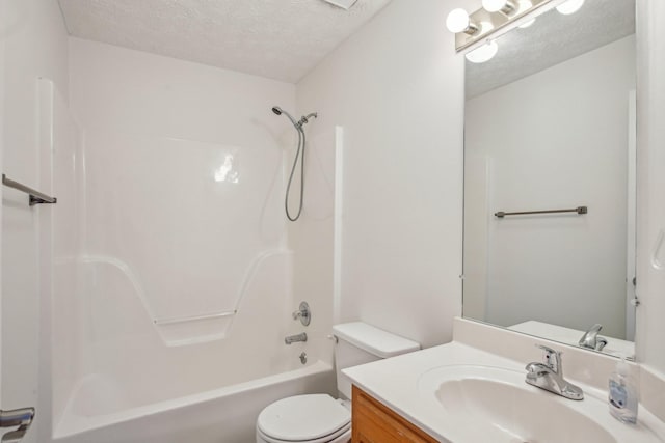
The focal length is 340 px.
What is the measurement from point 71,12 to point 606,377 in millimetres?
2813

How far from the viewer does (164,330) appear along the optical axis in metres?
2.28

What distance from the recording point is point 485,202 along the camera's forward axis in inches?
52.6

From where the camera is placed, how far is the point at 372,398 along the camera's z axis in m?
1.01

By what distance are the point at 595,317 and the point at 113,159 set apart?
8.46 feet

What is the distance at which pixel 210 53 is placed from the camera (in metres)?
2.30

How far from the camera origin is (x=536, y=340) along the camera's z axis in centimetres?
110

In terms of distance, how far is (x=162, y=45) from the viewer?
2189 millimetres

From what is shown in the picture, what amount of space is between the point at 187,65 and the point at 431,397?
2.53 metres

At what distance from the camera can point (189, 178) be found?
7.93 feet

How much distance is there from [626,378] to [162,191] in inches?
97.3

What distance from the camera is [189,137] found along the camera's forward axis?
2.43 metres

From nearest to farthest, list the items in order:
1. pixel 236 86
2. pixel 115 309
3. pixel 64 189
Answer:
pixel 64 189 → pixel 115 309 → pixel 236 86

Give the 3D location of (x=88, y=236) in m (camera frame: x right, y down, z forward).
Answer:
(-1.51, 0.09, 2.12)

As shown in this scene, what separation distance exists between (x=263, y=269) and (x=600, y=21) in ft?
7.54

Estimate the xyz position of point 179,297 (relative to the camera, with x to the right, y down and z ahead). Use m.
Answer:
(-1.06, 0.52, 2.36)

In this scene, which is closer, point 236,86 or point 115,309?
point 115,309

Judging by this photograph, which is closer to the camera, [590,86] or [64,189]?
[590,86]

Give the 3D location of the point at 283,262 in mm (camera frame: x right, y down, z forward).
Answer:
(-390, 328, 2699)

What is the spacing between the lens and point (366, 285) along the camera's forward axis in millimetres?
1905

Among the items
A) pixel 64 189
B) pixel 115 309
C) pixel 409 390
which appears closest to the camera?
pixel 409 390

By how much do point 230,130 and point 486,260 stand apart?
2.03 metres

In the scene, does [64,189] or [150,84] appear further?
[150,84]
